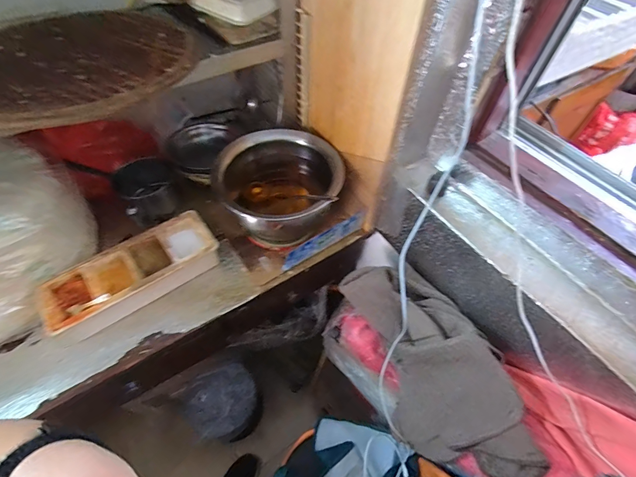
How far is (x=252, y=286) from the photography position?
2.185 feet

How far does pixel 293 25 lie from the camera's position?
61.9 cm

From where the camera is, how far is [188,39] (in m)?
0.568

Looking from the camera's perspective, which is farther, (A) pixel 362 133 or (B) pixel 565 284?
(A) pixel 362 133

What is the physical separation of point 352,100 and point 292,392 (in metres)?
0.961

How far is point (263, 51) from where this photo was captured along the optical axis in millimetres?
624

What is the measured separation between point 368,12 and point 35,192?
0.639 metres

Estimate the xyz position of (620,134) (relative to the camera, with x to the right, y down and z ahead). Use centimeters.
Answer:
(127.3, -43.5, 139.3)

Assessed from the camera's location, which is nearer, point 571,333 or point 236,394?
point 571,333

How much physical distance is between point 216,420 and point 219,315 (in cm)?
55.4

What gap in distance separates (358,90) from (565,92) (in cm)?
83.0

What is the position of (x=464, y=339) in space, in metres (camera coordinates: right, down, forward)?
(0.243, 0.168, 0.548)

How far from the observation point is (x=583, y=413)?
0.494 metres

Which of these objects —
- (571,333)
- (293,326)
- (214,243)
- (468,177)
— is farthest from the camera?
(293,326)

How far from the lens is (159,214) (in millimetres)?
777

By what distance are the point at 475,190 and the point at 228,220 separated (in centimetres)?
57.3

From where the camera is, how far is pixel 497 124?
2.040 feet

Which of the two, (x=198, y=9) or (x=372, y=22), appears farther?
(x=198, y=9)

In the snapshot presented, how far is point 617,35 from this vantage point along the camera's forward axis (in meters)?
0.731

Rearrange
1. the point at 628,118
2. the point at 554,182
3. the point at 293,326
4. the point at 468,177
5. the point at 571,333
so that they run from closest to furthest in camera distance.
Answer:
the point at 571,333
the point at 554,182
the point at 468,177
the point at 293,326
the point at 628,118

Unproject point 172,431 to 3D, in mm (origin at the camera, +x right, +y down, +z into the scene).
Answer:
(-466, 620, 1064)

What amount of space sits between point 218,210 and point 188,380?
603mm

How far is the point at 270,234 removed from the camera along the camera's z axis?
0.708 m
